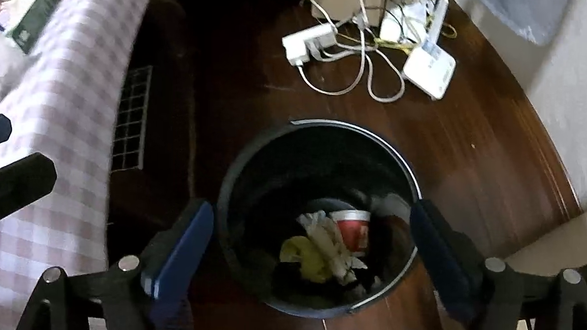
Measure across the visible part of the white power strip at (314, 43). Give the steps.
Actual span ≈ 13.2 cm
Edges: (286, 53), (335, 36)
Span in the image = √((335 − 286)² + (53 − 36)²) = 52 px
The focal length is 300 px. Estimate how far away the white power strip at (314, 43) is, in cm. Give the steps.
Depth = focal length × actual span / span in the image = 300 × 13.2 / 52 = 76.2 cm
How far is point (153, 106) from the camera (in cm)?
61.1
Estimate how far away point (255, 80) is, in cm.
73.3
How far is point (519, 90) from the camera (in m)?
0.583
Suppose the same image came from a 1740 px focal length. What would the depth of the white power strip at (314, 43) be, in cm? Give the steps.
Depth = focal length × actual span / span in the image = 1740 × 13.2 / 52 = 441.7 cm
